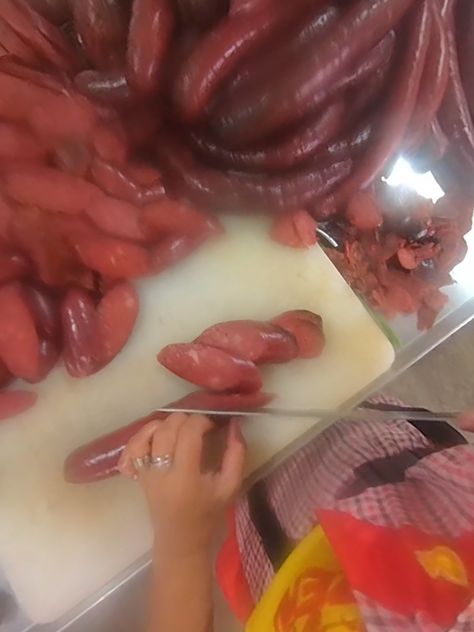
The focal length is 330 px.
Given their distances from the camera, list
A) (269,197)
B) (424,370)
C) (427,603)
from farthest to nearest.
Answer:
(424,370) → (269,197) → (427,603)

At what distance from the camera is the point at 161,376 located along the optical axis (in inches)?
13.96

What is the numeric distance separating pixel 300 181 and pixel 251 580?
17.46 inches

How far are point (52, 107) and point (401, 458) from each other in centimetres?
46.8

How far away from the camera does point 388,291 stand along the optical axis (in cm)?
40.2

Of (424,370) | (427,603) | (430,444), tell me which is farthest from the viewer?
(424,370)

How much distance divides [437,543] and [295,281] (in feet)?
0.85

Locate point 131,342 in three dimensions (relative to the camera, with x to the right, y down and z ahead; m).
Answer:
(-0.112, 0.028, 0.354)

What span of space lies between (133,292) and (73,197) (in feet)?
0.36

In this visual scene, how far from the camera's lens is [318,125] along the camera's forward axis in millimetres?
369

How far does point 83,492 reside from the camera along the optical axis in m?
0.33

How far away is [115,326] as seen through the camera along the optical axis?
34.7 centimetres

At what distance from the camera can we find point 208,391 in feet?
1.10

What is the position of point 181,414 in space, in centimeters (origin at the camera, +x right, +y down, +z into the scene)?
(-4.8, 8.5, 28.9)

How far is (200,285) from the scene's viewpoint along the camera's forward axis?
37.3 centimetres

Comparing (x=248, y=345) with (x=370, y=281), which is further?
(x=370, y=281)

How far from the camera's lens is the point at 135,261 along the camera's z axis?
0.36 metres

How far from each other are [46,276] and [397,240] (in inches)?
15.30

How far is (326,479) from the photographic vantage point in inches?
12.40

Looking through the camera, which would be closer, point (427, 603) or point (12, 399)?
point (427, 603)

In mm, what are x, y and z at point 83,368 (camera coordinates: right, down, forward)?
(-154, 53, 335)

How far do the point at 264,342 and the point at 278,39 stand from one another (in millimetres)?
316

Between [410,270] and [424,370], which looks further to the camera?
[424,370]
